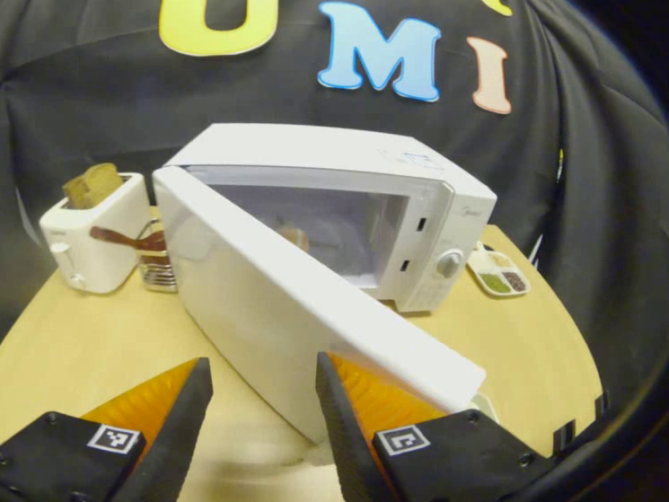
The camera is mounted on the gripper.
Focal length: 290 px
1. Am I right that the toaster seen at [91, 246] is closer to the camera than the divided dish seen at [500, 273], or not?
yes
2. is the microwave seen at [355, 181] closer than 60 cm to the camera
yes
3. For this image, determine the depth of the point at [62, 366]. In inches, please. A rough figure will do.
~10 in
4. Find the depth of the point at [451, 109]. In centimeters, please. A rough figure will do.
~73 cm
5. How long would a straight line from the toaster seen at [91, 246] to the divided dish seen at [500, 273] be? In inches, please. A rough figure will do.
~33 in
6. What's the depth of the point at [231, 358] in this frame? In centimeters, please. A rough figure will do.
~32 cm
